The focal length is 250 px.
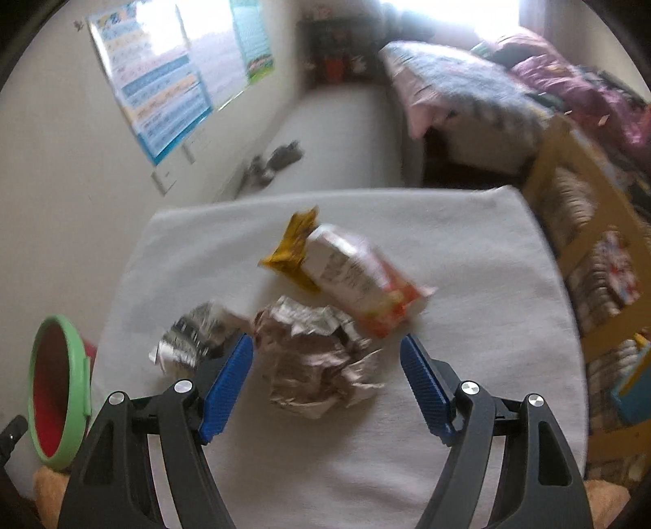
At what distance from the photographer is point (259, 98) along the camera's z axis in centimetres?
108.5

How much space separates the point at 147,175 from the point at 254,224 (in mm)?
570

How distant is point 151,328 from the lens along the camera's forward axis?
210 mm

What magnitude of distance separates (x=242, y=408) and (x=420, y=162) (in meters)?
0.567

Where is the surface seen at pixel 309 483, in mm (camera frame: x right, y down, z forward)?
(-11, 145, 128)

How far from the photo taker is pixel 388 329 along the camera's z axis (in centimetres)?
15.7

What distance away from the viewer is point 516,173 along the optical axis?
17.45 inches

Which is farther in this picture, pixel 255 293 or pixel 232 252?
pixel 232 252

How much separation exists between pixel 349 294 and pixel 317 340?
46mm

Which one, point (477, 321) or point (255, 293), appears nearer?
point (477, 321)

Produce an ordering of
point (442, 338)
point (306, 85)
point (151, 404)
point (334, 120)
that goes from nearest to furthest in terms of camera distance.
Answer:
point (151, 404) → point (442, 338) → point (334, 120) → point (306, 85)

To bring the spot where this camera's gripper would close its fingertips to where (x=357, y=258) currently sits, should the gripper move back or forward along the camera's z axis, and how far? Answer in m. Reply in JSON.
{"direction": "forward", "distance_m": 0.044}

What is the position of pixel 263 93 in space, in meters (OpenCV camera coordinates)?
(-0.354, -1.019, 1.112)

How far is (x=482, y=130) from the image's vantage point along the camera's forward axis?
0.365 m

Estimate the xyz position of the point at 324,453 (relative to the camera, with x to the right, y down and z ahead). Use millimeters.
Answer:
(-1, 123, 140)

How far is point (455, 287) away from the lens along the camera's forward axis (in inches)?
7.64

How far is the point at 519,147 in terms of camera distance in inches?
14.61

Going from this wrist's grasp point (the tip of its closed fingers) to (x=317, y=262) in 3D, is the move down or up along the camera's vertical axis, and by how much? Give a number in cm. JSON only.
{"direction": "up", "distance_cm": 4.5}

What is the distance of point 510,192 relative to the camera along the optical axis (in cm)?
24.9

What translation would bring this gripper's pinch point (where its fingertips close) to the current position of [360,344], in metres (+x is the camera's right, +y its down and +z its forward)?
(0.019, 0.004, 0.013)

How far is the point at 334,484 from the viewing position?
126mm

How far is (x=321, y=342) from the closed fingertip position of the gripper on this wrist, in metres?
0.006

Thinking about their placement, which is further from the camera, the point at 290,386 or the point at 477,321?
the point at 477,321

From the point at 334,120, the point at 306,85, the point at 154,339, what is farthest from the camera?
the point at 306,85

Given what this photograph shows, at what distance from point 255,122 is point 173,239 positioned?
1134 mm

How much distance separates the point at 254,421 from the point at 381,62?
260.8 cm

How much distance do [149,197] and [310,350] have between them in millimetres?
717
